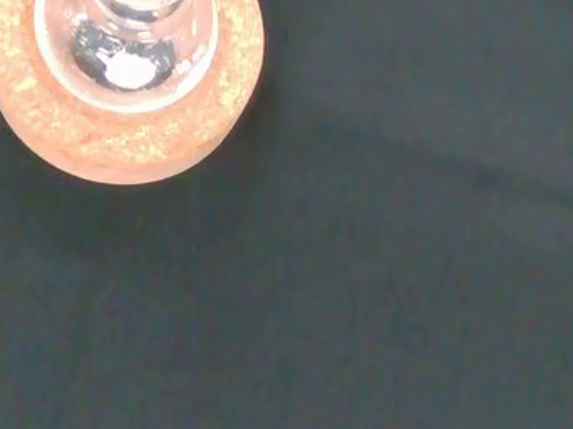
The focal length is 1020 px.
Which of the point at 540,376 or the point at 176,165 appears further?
the point at 540,376

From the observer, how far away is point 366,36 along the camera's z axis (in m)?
0.333

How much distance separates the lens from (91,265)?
30.3cm

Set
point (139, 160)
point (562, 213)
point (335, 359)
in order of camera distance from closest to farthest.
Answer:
1. point (139, 160)
2. point (335, 359)
3. point (562, 213)

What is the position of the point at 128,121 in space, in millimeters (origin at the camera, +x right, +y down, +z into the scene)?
(-44, -26, 284)

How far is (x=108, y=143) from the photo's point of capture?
0.928ft

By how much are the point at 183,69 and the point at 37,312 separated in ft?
0.268

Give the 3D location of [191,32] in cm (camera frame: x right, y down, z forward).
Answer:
(-2.6, -5.1, 28.3)

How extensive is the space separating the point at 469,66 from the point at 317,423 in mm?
127

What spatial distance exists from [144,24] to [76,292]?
83 millimetres

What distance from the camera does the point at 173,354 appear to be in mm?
304

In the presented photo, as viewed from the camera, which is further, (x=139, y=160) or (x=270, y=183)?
(x=270, y=183)

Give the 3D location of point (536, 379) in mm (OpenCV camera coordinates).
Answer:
(80, 53, 327)

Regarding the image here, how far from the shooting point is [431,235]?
327 mm

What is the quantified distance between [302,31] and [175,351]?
0.109 meters

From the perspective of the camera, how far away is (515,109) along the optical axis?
13.38 inches

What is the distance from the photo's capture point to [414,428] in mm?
316

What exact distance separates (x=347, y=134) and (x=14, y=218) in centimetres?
10.5

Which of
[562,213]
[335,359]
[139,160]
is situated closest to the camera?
[139,160]

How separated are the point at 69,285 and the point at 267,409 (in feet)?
0.226

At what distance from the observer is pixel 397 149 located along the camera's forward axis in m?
0.329

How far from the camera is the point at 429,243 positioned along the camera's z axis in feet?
1.070

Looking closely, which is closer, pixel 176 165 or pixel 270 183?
pixel 176 165
